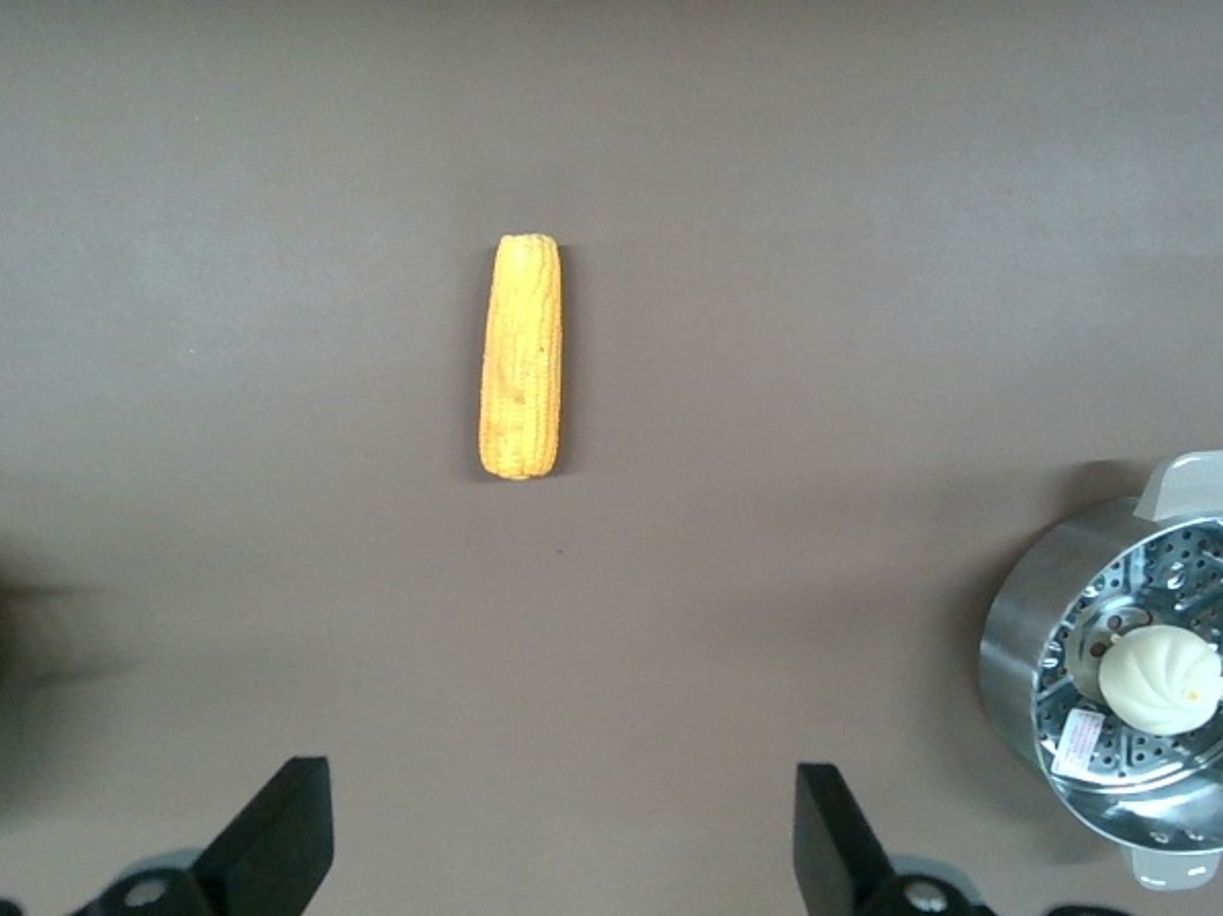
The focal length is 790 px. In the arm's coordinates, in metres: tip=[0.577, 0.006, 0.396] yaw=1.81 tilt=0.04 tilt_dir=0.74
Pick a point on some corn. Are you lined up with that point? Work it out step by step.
Corn: pixel (524, 322)
Going straight down, the gripper lands at: (590, 493)
Error right in the image ≈ -0.039 m
Error up in the image ≈ 0.115 m
Image right, in the arm's axes = (cos(yaw), sin(yaw)) = (cos(1.81), sin(1.81)) = (-0.237, 0.972)
Image up, in the arm's axes = (-sin(yaw), cos(yaw)) = (-0.972, -0.237)
Move = error right * image right + error up * image up = -0.039 * (-0.237, 0.972) + 0.115 * (-0.972, -0.237) = (-0.103, -0.065) m
New position = tip + move = (0.577, 0.006) + (-0.103, -0.065) = (0.474, -0.059) m
Distance to move = sqrt((-0.103)^2 + (-0.065)^2) = 0.122 m
Lined up (within 0.02 m)? 0.122 >= 0.02, so no
